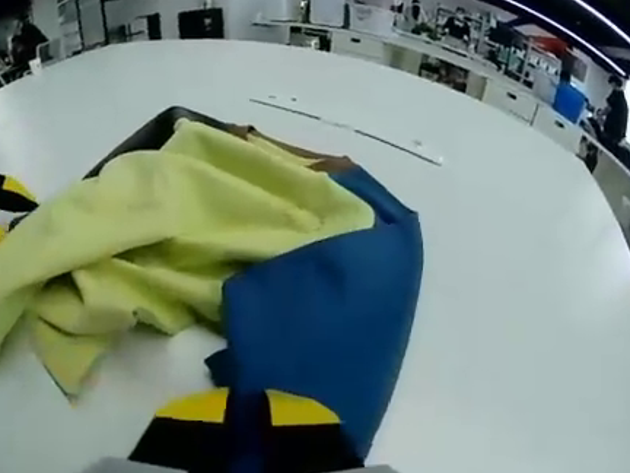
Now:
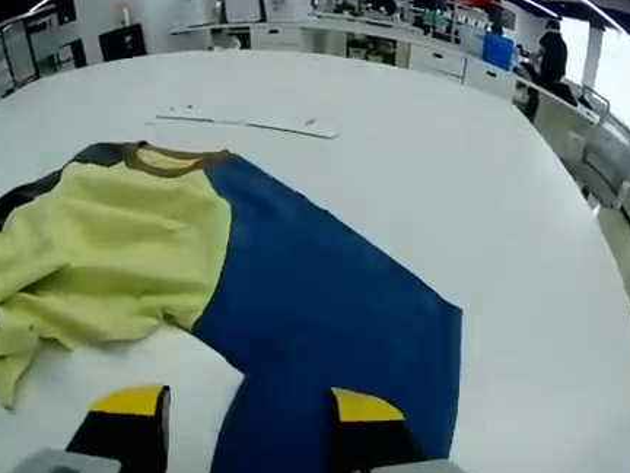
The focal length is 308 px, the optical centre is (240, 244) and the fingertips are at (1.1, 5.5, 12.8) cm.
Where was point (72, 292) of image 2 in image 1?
[175, 268]
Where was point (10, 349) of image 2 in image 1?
[90, 324]
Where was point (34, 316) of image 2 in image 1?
[126, 288]
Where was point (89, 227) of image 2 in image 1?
[211, 199]
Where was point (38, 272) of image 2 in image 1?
[142, 238]
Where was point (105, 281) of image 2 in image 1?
[215, 262]
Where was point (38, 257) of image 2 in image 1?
[145, 222]
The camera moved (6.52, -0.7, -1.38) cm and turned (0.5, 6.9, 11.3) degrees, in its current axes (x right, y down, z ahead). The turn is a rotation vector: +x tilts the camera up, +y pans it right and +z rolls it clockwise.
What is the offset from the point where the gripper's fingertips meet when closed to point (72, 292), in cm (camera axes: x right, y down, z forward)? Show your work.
Same point in image 1: (175, 268)
Lens distortion: too large to triangulate
Depth ≈ 19.7 cm
Right of the camera ≈ -12.2 cm
Down from the camera ≈ 3.5 cm
Offset = (right, down, depth) - fingertips = (-12.2, 3.5, 19.7) - (1.1, 5.5, 12.8) = (-13.3, -2.0, 6.9) cm
Is that point where the fingertips would close? no
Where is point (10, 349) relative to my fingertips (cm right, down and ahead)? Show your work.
Same point in image 1: (90, 324)
Lens distortion: too large to triangulate
Depth ≈ 15.5 cm
Right of the camera ≈ -15.4 cm
Down from the camera ≈ 7.0 cm
Offset = (right, down, depth) - fingertips = (-15.4, 7.0, 15.5) - (1.1, 5.5, 12.8) = (-16.5, 1.5, 2.7) cm
Is that point where the fingertips would close? no
